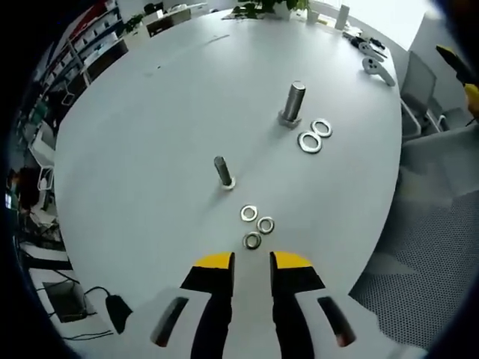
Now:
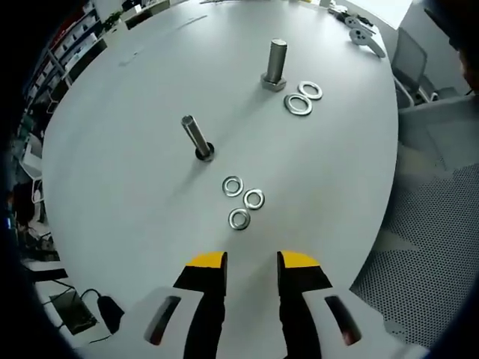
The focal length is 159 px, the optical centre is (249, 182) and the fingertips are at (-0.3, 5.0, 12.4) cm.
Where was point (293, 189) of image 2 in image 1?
[299, 218]
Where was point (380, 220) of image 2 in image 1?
[375, 243]
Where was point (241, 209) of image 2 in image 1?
[254, 232]
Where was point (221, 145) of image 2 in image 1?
[241, 176]
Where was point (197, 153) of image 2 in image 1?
[220, 182]
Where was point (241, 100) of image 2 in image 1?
[260, 135]
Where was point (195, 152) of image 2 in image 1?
[218, 181]
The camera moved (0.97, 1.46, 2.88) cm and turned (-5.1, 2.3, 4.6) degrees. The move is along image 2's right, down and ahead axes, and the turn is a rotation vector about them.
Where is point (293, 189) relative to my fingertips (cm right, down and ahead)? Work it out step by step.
In image 1: (299, 218)
Lens distortion: too large to triangulate
Estimated depth ≈ 14.4 cm
Right of the camera = (x - centre x) · depth / focal length = (293 - 249) · 14.4 / 159 = 4.0 cm
Down from the camera = (y - centre y) · depth / focal length = (189 - 182) · 14.4 / 159 = 0.6 cm
From the fingertips = (right, down, depth) - fingertips = (4.0, 0.6, 14.4) - (-0.3, 5.0, 12.4) = (4.3, -4.4, 2.0) cm
Would closing now pinch that exact spot? no
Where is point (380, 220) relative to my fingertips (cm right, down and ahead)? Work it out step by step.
In image 1: (375, 243)
Lens distortion: too large to triangulate
Estimated depth ≈ 13.6 cm
Right of the camera ≈ 15.5 cm
Down from the camera ≈ 4.4 cm
From the fingertips = (right, down, depth) - fingertips = (15.5, 4.4, 13.6) - (-0.3, 5.0, 12.4) = (15.8, -0.6, 1.2) cm
Would closing now pinch that exact spot? no
